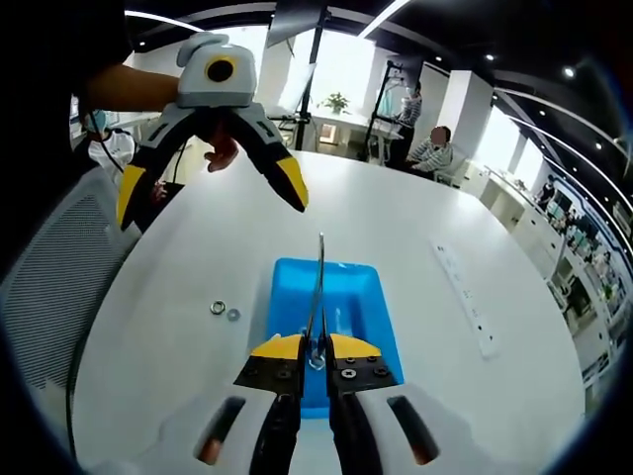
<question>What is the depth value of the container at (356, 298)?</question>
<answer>roughly 10.5 inches</answer>
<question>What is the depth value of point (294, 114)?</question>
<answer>roughly 29.2 inches</answer>
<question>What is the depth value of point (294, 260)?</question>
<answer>roughly 9.3 inches</answer>
